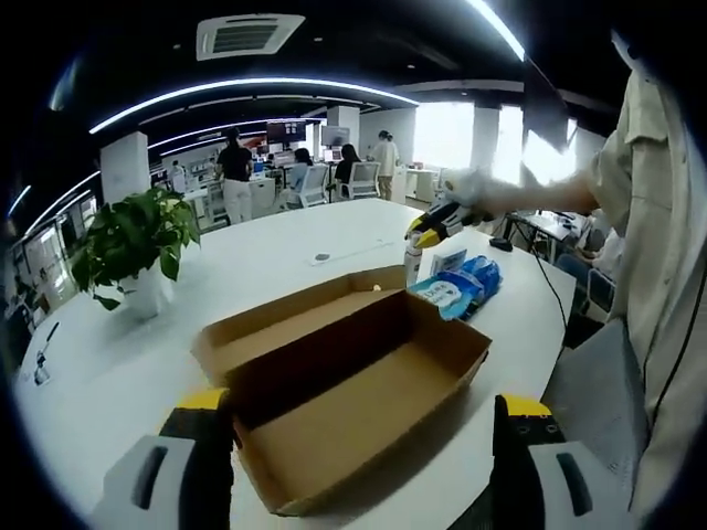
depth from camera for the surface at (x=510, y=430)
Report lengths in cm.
The camera is 6.5 cm from the surface at (x=510, y=430).
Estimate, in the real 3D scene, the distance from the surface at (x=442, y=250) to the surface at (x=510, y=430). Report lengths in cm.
Just about 68.9 cm.
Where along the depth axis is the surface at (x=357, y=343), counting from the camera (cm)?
Estimated at 31.8 cm.
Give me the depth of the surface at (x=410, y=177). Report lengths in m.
Its depth is about 4.448 m.
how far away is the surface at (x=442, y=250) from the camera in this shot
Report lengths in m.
The camera is 0.704 m from the surface at (x=442, y=250).
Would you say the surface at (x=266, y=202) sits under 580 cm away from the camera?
Yes
